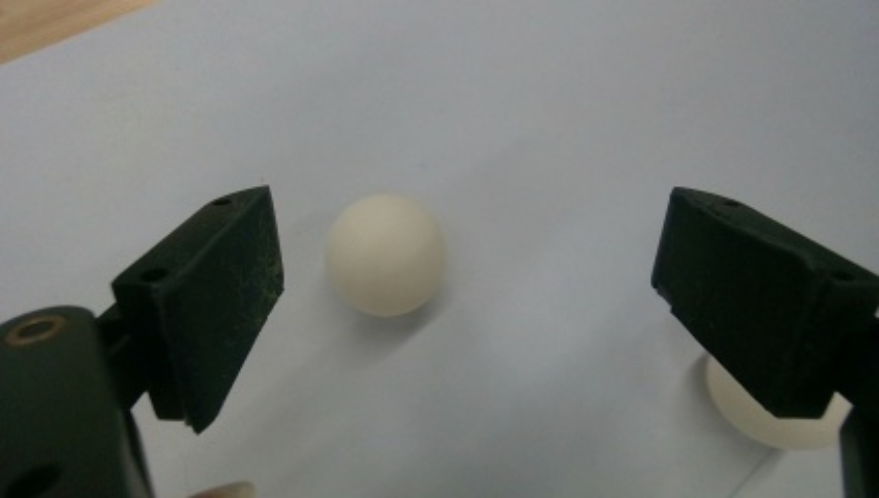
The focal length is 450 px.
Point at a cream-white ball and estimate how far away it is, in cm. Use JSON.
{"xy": [782, 432], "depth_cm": 15.1}
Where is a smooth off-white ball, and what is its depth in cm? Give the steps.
Pixel: (386, 243)
Opposite edges: (326, 256), (444, 256)
Span in the image = 444 − 326 = 118 px
Actual span ≈ 3.9 cm
Depth = focal length × actual span / span in the image = 450 × 3.9 / 118 = 14.9 cm
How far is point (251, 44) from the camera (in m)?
0.20
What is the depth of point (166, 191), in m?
0.17
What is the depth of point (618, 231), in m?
0.18
